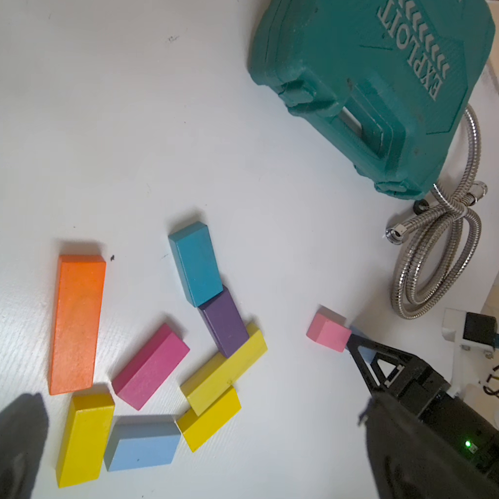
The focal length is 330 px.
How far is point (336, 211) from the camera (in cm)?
35.5
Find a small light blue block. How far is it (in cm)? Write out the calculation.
Location: (143, 445)
Edge pixels: (107, 448), (180, 440)
Span in the image = √((180 − 107)² + (448 − 440)²) = 73 px
Actual span ≈ 6.3 cm
Depth = focal length × actual span / span in the image = 330 × 6.3 / 73 = 28.5 cm
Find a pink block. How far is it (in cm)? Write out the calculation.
Location: (155, 360)
Edge pixels: (136, 354), (165, 379)
Span in the image = √((165 − 136)² + (379 − 354)²) = 38 px
Actual span ≈ 3.2 cm
Depth = focal length × actual span / span in the image = 330 × 3.2 / 38 = 27.8 cm
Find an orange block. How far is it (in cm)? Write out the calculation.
Location: (81, 280)
Edge pixels: (70, 391), (83, 255)
Span in the image = √((83 − 70)² + (391 − 255)²) = 137 px
Actual span ≈ 9.2 cm
Depth = focal length × actual span / span in the image = 330 × 9.2 / 137 = 22.2 cm
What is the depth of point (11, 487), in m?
0.082
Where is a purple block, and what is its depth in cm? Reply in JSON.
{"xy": [221, 313], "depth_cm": 28.8}
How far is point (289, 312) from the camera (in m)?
0.352
